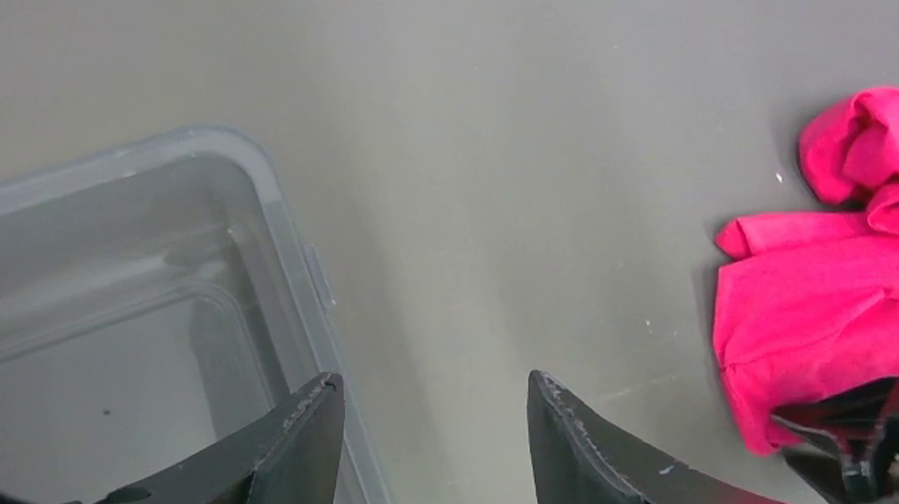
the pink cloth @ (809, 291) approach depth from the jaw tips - 7.2 inches
